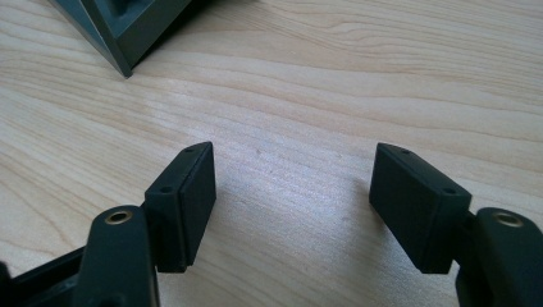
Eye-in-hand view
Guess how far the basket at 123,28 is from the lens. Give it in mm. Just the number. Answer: 124
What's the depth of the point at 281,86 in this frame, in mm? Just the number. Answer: 134
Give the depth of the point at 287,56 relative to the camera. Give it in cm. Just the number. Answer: 14.4
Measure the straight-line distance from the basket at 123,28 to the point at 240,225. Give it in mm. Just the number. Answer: 102
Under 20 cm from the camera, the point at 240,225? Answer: Yes.
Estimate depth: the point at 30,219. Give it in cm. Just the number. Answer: 10.2
